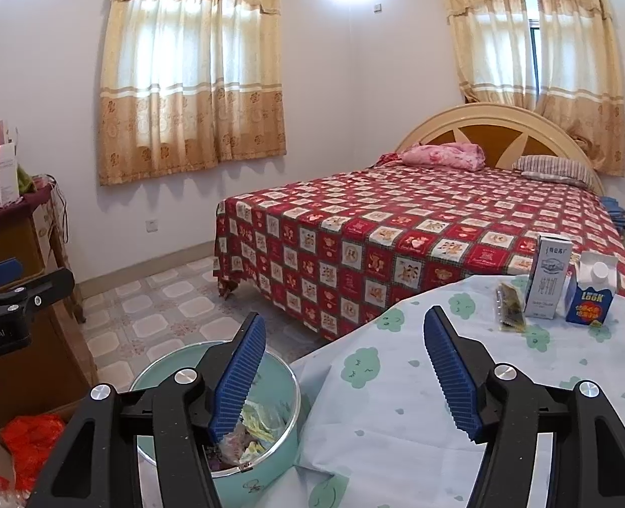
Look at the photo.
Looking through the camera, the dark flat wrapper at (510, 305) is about 15.8 inches away.
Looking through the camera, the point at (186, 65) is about 69.1 inches away.
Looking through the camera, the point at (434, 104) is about 95.8 inches away.
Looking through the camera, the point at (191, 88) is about 72.8 inches away.
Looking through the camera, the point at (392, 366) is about 13.3 inches away.
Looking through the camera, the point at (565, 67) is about 57.4 inches away.
